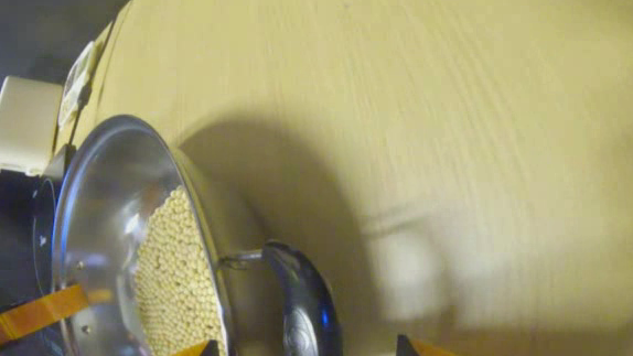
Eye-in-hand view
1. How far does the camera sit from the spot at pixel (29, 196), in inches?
roughly 33.0 inches
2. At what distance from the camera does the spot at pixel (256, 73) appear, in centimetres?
roughly 25.7 centimetres
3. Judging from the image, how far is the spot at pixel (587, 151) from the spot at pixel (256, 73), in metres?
roughly 0.224 metres
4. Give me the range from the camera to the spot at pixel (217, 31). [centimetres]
roughly 30.0 centimetres
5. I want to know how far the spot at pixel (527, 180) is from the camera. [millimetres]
roughly 142 millimetres
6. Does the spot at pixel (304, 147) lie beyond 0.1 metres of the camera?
yep
